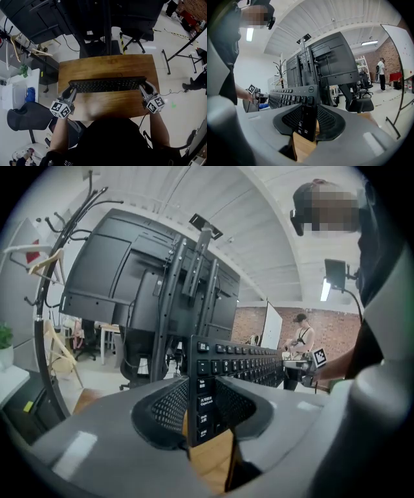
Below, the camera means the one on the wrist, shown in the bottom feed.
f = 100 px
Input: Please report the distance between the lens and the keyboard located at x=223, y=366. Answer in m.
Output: Maybe 0.121 m.
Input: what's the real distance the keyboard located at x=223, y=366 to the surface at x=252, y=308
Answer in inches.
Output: Around 179.5 in.
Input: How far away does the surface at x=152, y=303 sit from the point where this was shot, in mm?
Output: Looks like 432 mm.
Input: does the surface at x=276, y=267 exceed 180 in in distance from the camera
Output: No
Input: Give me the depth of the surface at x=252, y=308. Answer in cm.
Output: About 404.3 cm.
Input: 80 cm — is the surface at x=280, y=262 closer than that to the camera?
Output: No
